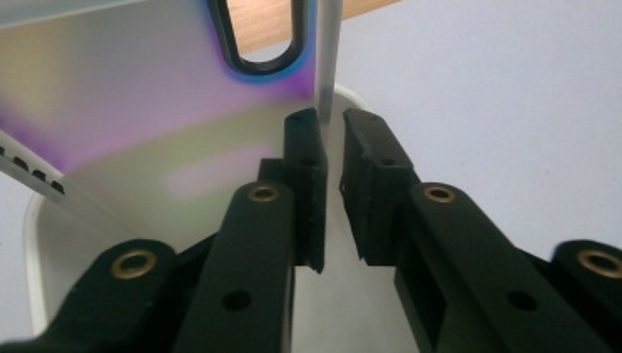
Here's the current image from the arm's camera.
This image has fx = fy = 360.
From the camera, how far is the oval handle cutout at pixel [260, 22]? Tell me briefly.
The camera is 242 millimetres from the oval handle cutout at pixel [260, 22].
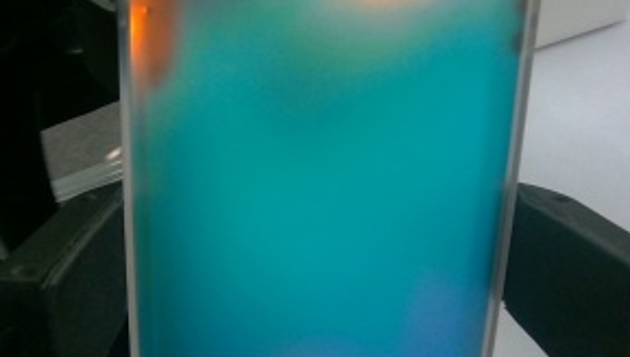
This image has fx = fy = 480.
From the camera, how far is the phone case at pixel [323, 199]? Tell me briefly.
The camera is 80 millimetres from the phone case at pixel [323, 199].
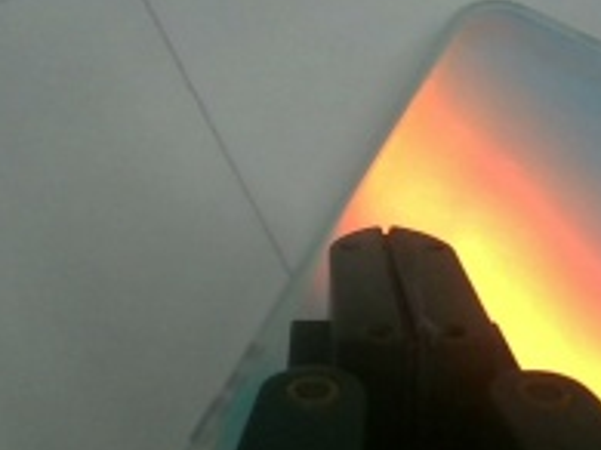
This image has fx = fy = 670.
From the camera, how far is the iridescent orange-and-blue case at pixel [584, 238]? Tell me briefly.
The camera is 141 millimetres from the iridescent orange-and-blue case at pixel [584, 238].
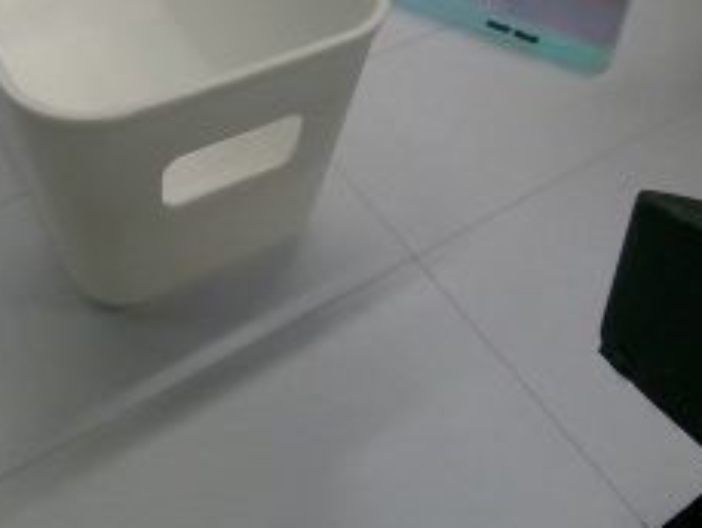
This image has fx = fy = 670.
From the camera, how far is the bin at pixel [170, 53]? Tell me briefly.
The camera is 277 millimetres from the bin at pixel [170, 53].
